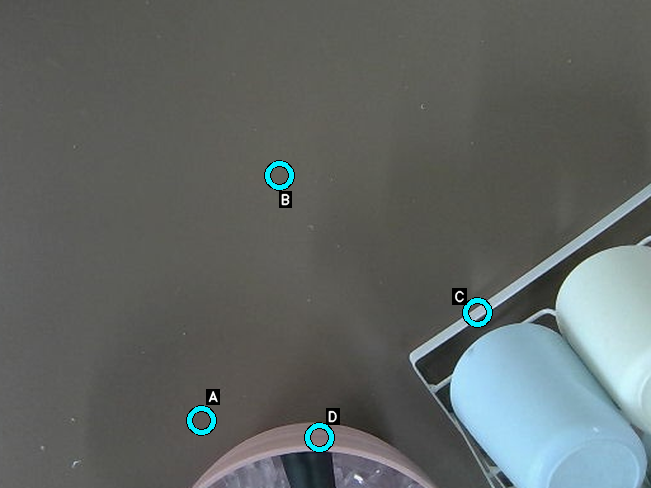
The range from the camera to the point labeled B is 39 centimeters.
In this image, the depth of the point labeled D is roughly 33 centimeters.
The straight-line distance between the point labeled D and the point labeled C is 15 centimeters.
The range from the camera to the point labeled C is 41 centimeters.
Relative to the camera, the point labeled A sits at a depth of 42 centimeters.
